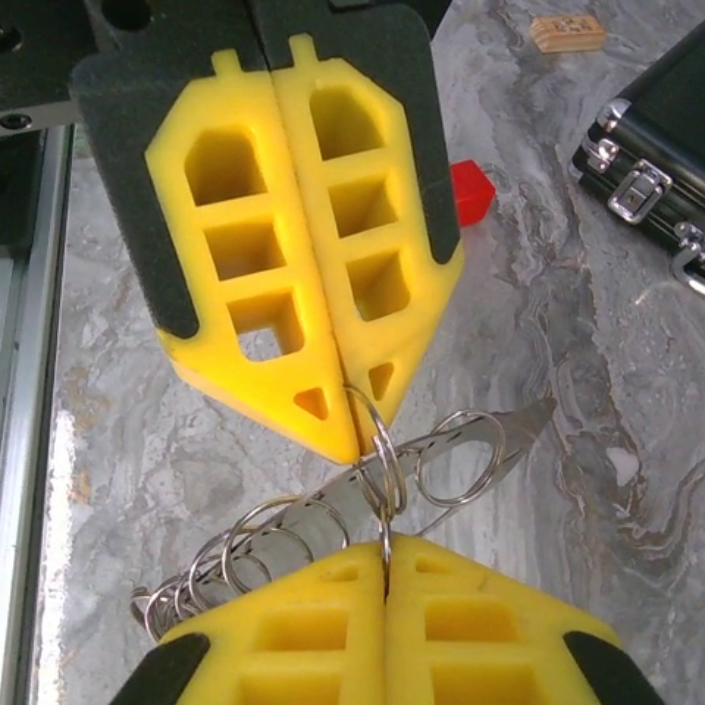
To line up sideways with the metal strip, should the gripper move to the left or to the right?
right
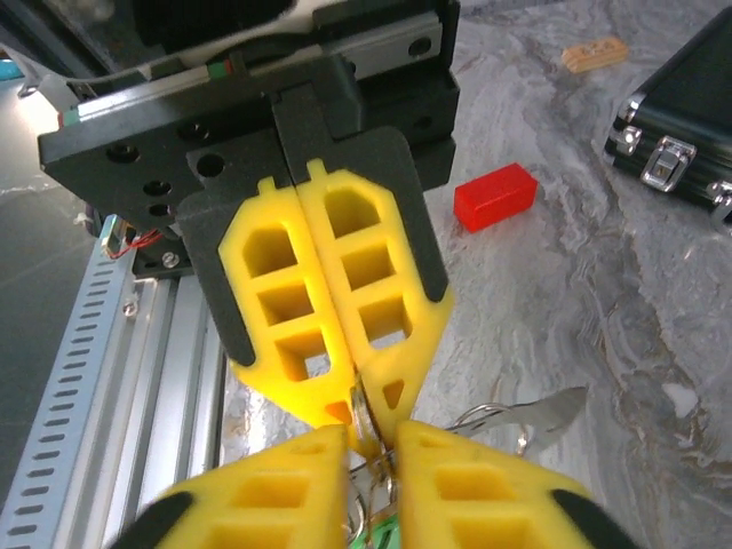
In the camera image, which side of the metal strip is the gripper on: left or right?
right
